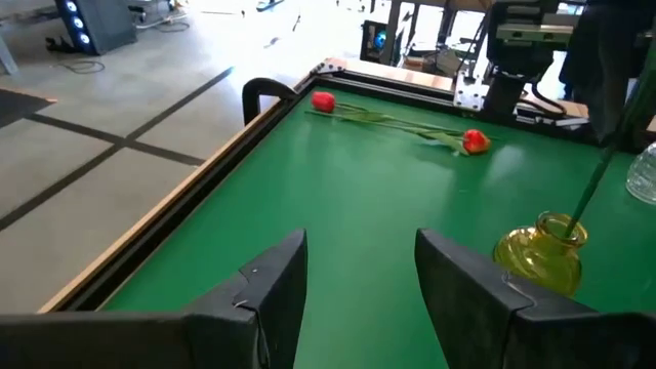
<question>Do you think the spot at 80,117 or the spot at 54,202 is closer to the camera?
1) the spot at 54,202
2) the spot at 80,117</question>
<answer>1</answer>
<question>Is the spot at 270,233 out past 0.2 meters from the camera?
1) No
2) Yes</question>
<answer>2</answer>
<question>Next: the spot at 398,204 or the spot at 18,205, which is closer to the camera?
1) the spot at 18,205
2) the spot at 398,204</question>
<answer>2</answer>
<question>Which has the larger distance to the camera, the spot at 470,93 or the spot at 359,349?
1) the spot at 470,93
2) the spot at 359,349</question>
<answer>1</answer>
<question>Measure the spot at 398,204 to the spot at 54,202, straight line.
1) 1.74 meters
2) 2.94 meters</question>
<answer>1</answer>
